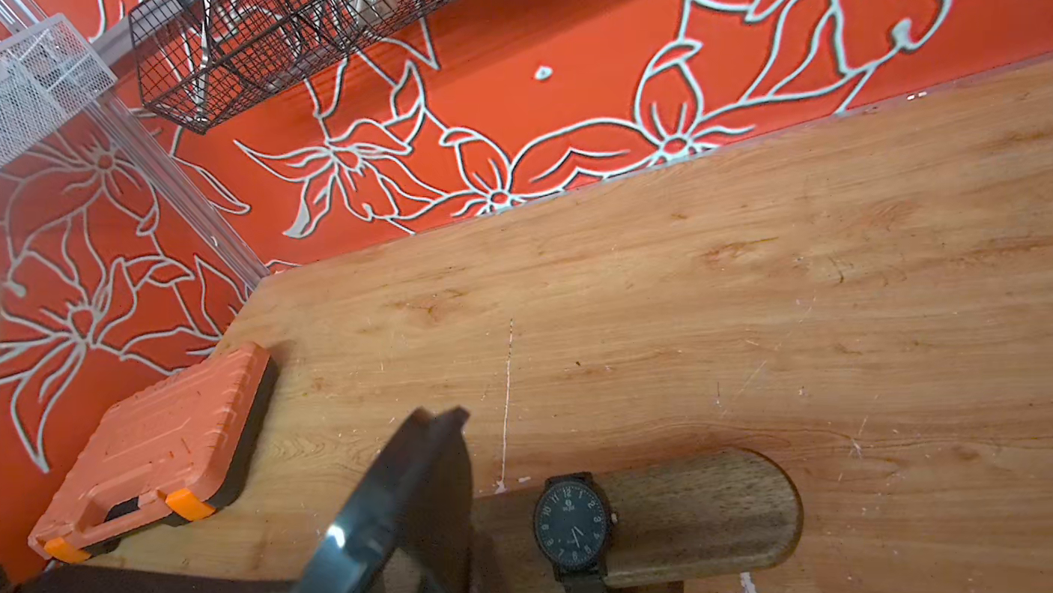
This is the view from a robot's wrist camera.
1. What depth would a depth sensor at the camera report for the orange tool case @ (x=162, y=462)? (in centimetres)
The depth at the orange tool case @ (x=162, y=462) is 47.1 centimetres.
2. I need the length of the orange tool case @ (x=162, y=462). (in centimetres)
Based on the photo, the length of the orange tool case @ (x=162, y=462) is estimated at 24.1 centimetres.
